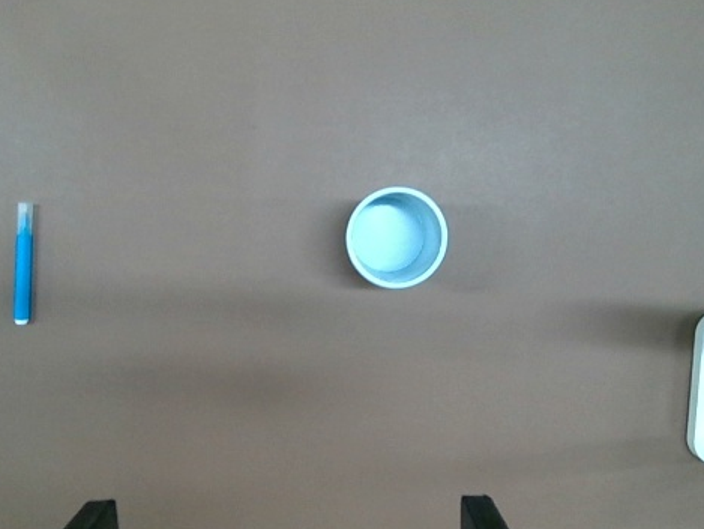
Prompt: How far off is pixel (383,24) from whoever took this picture?
A: 36.8cm
B: 158.2cm
C: 59.9cm
D: 97.3cm
Response: C

Prompt: Camera-to-pixel (460,84) range?
A: 36.7cm
B: 60.3cm
Response: B

Prompt: Estimate the distance from the camera to pixel (63,341).
A: 115.0cm
B: 62.4cm
Response: B

Prompt: Is the gap between the camera and pixel (222,42) smaller than 30cm?
A: Yes
B: No
Response: B

Prompt: How far is pixel (95,435) to pixel (222,42)?
A: 95.6cm
B: 44.8cm
Response: B

Prompt: Judge whether pixel (42,341) lies more than 30cm away from the camera.
A: Yes
B: No
Response: A

